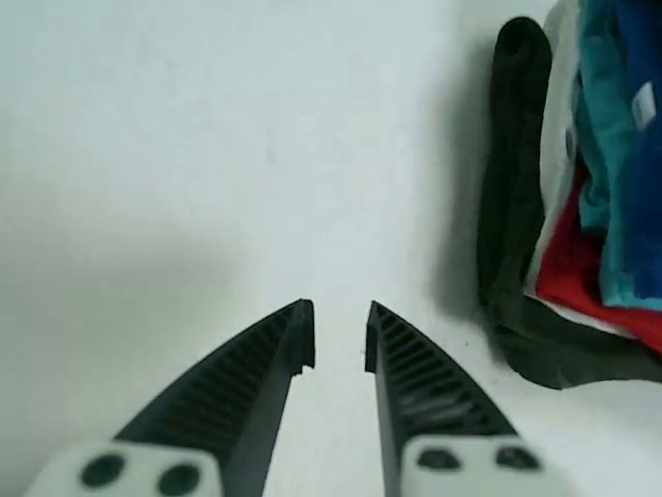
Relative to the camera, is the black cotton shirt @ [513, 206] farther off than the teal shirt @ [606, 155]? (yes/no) yes
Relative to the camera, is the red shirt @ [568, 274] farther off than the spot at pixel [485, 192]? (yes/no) no
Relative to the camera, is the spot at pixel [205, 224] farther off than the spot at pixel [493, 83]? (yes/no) no
